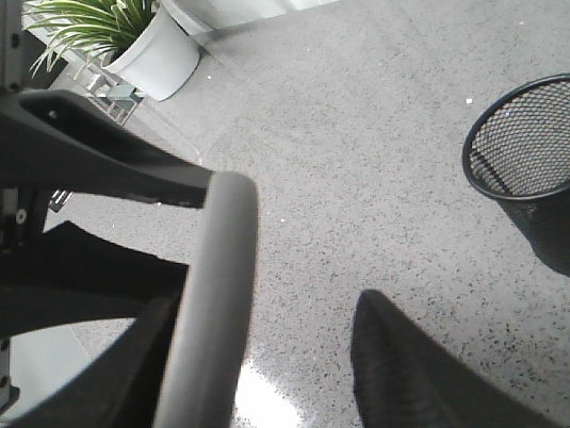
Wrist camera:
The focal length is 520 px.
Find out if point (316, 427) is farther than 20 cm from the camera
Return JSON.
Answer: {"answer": true}
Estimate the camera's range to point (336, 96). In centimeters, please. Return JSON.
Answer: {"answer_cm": 65.5}
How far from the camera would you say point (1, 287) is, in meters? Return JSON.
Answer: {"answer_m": 0.151}
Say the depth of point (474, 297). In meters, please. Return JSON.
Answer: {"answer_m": 0.380}
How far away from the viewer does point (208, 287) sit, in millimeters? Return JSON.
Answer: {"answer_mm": 83}
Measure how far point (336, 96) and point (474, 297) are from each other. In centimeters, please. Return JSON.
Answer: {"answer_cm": 35.2}
